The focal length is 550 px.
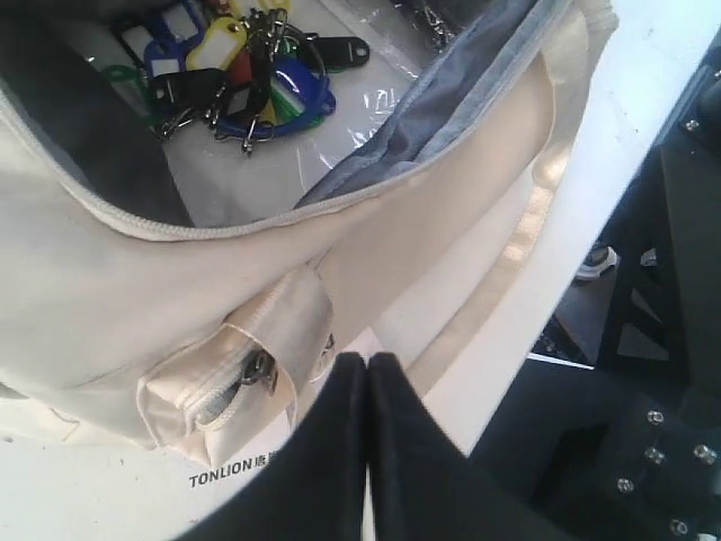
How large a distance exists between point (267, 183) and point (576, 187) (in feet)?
0.802

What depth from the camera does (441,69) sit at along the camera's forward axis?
27.5 centimetres

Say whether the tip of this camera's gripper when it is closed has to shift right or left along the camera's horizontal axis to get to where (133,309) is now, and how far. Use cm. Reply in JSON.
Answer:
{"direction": "left", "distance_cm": 7.1}

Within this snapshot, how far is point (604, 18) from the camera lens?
328mm

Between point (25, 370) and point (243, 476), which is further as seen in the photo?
point (243, 476)

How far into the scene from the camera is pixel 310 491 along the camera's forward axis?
0.069 metres

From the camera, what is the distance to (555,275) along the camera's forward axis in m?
0.398

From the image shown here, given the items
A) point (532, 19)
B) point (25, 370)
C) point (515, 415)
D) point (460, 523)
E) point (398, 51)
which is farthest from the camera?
point (515, 415)

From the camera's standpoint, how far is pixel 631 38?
1.655ft

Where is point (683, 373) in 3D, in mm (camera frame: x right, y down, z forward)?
(286, 113, 495)

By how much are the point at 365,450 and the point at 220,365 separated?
0.367 feet

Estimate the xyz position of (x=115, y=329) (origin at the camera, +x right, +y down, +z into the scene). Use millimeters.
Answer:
(-74, 26, 170)

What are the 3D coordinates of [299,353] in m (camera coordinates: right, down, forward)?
(-0.023, 0.041, 0.210)

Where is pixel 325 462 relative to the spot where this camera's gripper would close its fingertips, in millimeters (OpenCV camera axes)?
(-6, -2, -44)

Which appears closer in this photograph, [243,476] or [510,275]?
[243,476]

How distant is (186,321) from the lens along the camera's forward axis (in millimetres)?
178

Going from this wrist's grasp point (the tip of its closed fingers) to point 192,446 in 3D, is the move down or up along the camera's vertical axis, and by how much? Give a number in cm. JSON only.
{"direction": "down", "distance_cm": 5.3}

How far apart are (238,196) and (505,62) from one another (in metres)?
0.162

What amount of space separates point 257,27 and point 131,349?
0.241 metres

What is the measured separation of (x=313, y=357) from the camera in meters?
0.228

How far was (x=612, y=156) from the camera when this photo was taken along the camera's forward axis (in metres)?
0.450

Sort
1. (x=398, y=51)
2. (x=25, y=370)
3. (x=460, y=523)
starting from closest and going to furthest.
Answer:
(x=460, y=523) < (x=25, y=370) < (x=398, y=51)

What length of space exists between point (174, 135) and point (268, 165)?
57 mm

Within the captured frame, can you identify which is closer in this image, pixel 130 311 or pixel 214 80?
pixel 130 311

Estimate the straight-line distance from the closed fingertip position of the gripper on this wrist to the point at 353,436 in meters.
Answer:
0.036

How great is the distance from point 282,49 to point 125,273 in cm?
22.4

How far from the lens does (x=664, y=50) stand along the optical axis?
50.8 cm
